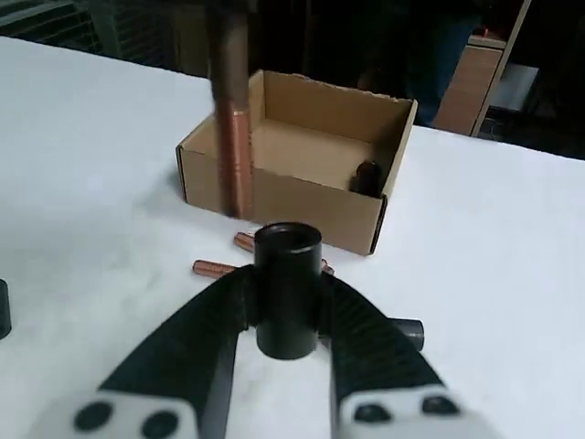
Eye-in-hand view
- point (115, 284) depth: 257 millimeters.
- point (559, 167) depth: 396 millimeters.
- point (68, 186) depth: 326 millimeters.
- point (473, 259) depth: 298 millimeters.
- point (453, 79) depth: 1046 millimeters.
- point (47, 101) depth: 424 millimeters.
